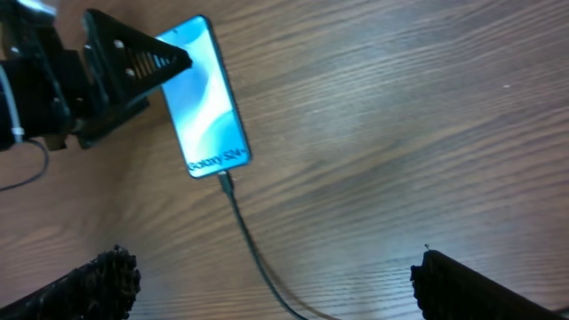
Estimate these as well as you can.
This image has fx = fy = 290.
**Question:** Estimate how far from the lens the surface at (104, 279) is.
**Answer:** 7.6 centimeters

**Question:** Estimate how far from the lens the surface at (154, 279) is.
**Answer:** 35.9 centimeters

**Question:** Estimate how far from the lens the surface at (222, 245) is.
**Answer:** 32.6 centimeters

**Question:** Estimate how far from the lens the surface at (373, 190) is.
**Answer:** 27.3 centimeters

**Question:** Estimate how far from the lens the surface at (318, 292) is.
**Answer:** 30.2 centimeters

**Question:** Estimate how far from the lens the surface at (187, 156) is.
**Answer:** 31.6 centimeters

